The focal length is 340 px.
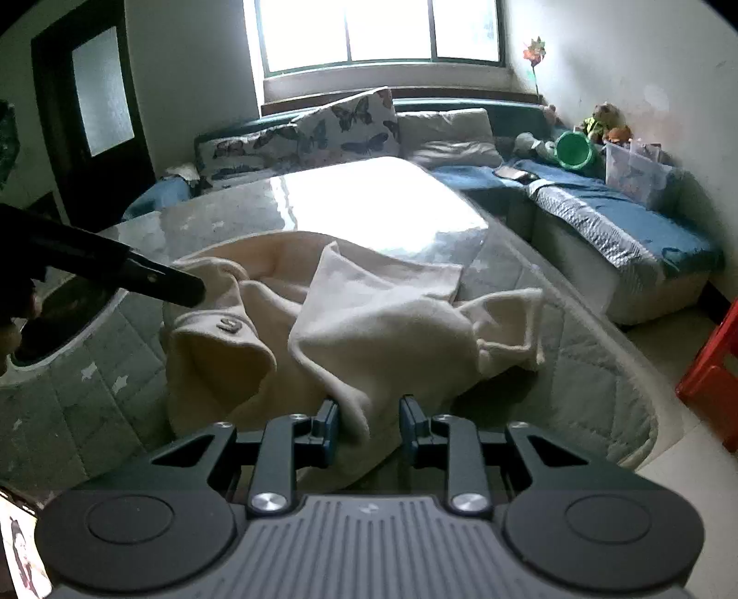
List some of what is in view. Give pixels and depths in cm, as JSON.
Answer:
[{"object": "garment", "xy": [360, 322], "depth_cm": 15.7}, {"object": "metal button", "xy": [229, 325], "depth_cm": 15.3}]

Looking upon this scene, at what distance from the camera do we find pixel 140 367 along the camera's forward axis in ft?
0.808

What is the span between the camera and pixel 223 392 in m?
0.160

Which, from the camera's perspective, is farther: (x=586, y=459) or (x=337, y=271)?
(x=337, y=271)

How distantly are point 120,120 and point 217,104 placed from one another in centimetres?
102.7

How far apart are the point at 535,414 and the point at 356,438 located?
0.115 m

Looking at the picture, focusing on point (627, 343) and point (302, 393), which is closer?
point (302, 393)

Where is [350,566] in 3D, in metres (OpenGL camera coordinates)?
(-0.003, -0.038, -0.043)

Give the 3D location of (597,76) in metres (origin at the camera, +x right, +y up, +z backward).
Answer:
(1.430, 1.531, -1.374)

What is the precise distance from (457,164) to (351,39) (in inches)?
61.86

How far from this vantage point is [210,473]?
0.207 ft

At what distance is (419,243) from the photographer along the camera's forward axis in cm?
35.5

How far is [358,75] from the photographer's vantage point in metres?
2.146

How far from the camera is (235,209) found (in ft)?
1.698

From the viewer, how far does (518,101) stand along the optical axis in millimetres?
2044

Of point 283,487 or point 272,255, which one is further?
point 272,255

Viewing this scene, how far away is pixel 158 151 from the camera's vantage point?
66.97 inches

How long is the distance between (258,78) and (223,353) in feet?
7.790
